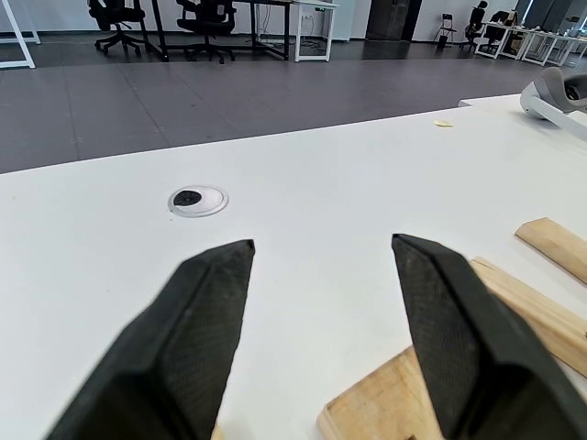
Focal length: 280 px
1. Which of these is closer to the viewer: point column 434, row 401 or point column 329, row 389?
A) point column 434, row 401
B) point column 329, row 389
A
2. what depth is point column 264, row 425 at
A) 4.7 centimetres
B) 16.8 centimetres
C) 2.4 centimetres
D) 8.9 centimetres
B
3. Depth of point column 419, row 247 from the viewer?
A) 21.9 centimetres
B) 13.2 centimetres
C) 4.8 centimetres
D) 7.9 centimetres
D
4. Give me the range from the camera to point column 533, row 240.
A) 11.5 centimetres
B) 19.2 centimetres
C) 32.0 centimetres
C
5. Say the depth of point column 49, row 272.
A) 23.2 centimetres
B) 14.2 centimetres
A
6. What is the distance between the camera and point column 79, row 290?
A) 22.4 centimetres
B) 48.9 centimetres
A
